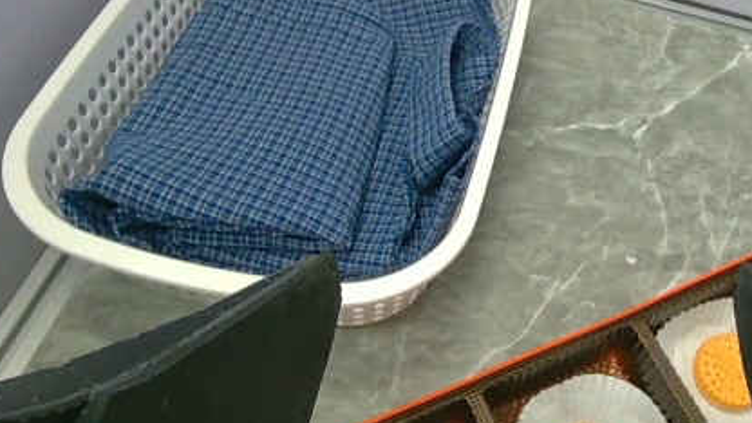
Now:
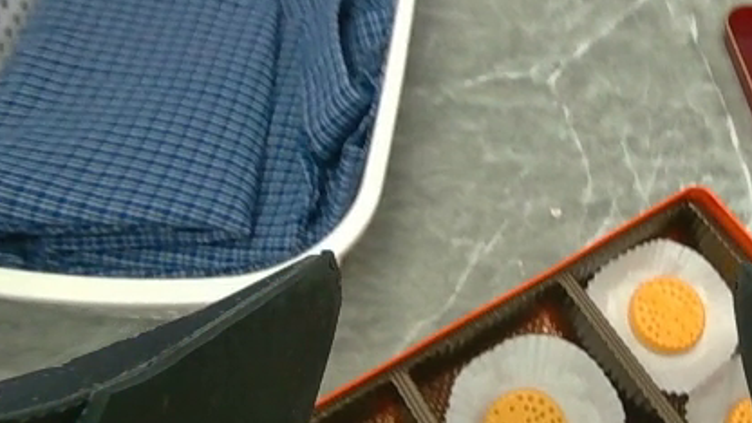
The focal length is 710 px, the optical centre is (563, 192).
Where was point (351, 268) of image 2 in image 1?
[434, 291]
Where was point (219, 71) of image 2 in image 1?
[339, 97]
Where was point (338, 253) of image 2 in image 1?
[426, 275]
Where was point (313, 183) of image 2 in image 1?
[411, 207]
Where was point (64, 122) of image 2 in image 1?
[202, 128]
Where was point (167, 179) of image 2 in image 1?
[285, 189]
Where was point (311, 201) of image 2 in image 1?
[408, 224]
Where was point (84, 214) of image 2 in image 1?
[212, 212]
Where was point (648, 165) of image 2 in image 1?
[723, 225]
